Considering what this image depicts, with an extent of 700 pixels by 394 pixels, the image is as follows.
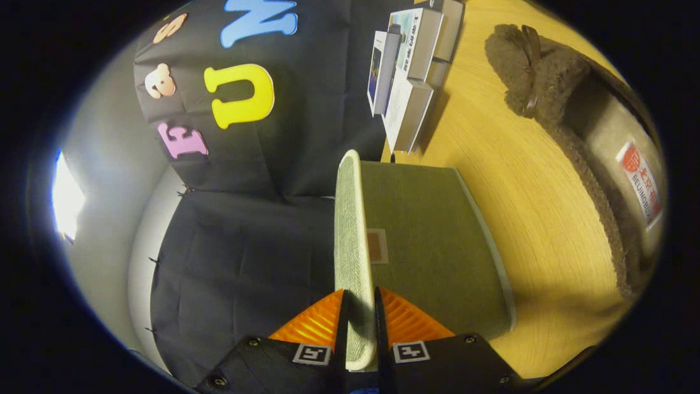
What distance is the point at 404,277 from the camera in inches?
6.41

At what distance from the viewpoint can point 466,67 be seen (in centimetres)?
21.5

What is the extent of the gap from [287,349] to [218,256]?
101.8cm

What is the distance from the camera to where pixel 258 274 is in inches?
31.36

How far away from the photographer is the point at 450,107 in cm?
28.4

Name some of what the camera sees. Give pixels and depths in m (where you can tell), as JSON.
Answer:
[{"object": "brown fuzzy slipper", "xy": [560, 98]}, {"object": "pale wooden desk", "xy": [522, 187], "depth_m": 0.157}, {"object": "green fabric storage box", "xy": [439, 251], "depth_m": 0.182}]

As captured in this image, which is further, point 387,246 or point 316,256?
point 316,256

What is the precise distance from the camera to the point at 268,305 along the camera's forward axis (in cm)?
70.6

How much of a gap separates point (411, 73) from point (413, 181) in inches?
8.47

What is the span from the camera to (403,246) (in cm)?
18.4

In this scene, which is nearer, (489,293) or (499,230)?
(489,293)

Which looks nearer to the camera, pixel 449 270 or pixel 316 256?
pixel 449 270

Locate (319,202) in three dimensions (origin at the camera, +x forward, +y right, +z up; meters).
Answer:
(1.060, -0.155, -0.029)

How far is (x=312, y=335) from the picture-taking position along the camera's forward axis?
3.15 inches

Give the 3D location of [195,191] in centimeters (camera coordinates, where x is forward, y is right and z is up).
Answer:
(109.2, -100.9, 6.0)

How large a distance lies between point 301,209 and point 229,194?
0.469m

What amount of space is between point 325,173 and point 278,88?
1.660 ft

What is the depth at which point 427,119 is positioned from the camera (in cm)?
37.5
